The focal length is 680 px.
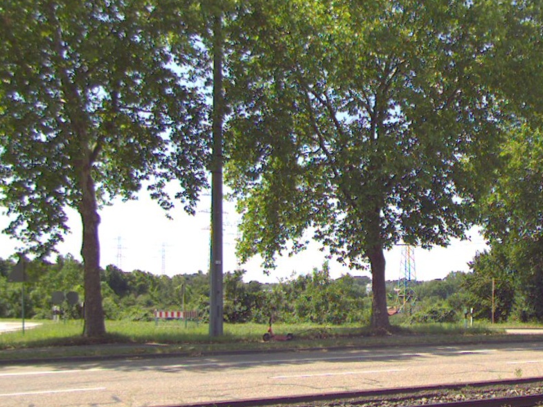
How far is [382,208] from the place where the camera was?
23730 millimetres

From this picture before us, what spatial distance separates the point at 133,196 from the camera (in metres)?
29.4

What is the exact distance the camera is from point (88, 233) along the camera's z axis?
22.7m

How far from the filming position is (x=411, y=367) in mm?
13034

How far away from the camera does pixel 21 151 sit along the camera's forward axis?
21.2m

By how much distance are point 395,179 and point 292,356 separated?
8868mm

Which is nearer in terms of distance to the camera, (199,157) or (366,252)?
(199,157)

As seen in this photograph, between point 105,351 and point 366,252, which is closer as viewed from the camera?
point 105,351

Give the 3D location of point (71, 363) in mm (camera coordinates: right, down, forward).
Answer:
(-4335, 3385, 15364)

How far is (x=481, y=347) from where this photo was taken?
18467 millimetres

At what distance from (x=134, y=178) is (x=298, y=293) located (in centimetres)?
2852

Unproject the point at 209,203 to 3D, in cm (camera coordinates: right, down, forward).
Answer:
(-225, 6, 2628)

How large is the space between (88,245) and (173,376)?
37.0 feet

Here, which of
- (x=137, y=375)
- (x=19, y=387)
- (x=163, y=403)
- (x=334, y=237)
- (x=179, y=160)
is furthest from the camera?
(x=334, y=237)

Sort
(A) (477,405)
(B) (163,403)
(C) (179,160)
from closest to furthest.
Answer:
(B) (163,403), (A) (477,405), (C) (179,160)

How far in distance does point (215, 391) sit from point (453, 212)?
54.1 ft

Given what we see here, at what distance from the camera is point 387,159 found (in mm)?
22187

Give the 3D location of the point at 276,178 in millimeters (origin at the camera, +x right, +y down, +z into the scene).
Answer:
(258, -887, 26604)

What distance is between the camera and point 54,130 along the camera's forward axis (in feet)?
72.5

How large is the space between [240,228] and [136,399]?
18.9 meters

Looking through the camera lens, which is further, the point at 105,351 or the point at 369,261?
the point at 369,261

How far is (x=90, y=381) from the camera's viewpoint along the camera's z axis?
11.8 m

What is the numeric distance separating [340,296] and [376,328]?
2299 cm
